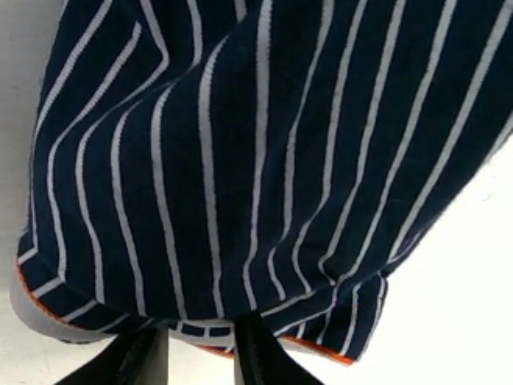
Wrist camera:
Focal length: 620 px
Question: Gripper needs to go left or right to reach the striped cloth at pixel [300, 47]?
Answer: right

